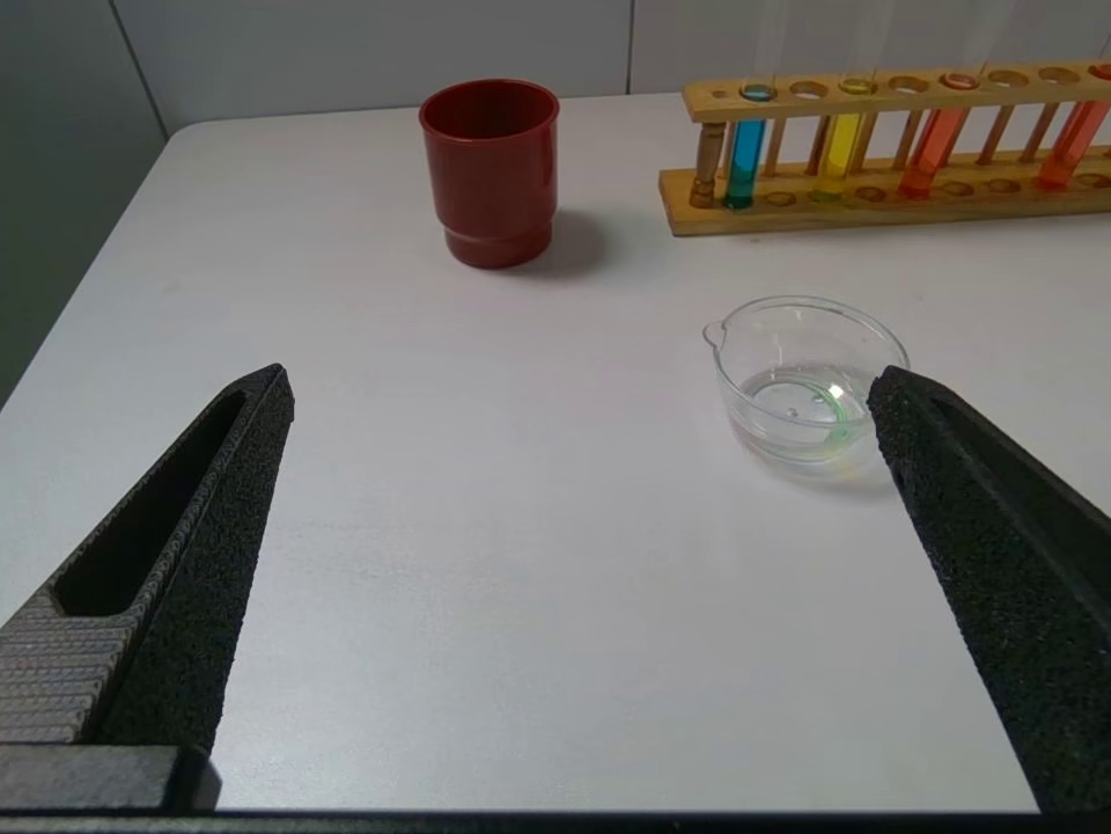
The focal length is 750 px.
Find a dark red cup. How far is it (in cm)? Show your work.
Pixel: (488, 117)
Opposite edges: (488, 79), (488, 268)
Apparent size = 268 - 79 = 189 px
Actual size ≈ 11.5 cm
Distance from the camera = focal length · actual size / apparent size = 750 · 11.5 / 189 = 45.6 cm
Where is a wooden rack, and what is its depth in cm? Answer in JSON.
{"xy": [987, 181], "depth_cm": 49.4}
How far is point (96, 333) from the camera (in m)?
0.45
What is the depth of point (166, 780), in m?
0.06
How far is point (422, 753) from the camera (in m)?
0.28
